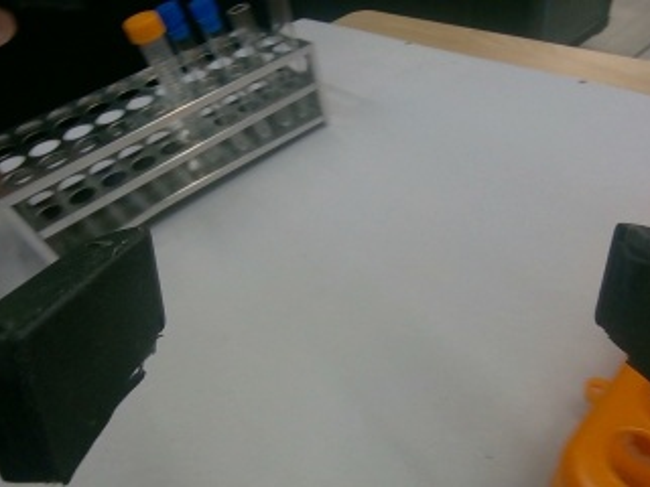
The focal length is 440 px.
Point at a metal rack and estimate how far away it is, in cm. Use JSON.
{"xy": [74, 167], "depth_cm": 27.6}
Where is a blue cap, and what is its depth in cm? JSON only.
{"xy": [208, 21], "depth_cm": 30.3}
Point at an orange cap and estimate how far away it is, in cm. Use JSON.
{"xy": [143, 25], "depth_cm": 26.8}
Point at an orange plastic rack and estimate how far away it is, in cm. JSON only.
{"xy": [638, 447], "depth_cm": 13.3}
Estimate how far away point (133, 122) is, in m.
0.300
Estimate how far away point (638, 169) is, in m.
0.287
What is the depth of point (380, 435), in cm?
19.6
